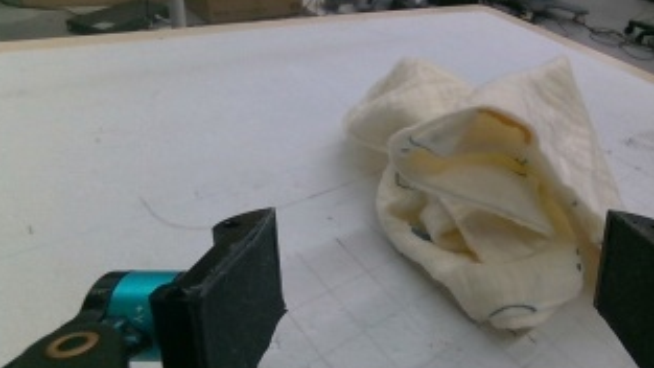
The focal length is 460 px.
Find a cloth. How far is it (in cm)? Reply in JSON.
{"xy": [498, 195], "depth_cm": 17.6}
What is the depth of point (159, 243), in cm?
19.3
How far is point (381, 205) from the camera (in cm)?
21.5
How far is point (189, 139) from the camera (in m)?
0.256
